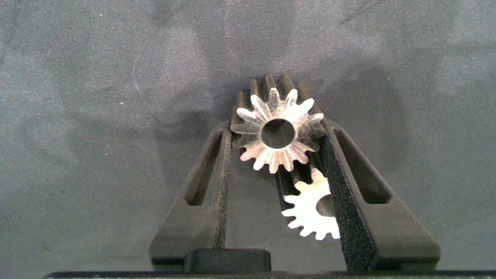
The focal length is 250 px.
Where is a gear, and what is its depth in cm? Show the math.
Pixel: (280, 118)
Edges: (240, 95), (308, 158)
Size in the image = √((308 − 240)² + (158 − 95)²) = 93 px
Real size ≈ 4.3 cm
Depth = focal length × real size ÷ size in the image = 250 × 4.3 ÷ 93 = 11.6 cm
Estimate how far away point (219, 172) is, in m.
0.087
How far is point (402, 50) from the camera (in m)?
0.118
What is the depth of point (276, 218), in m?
0.171
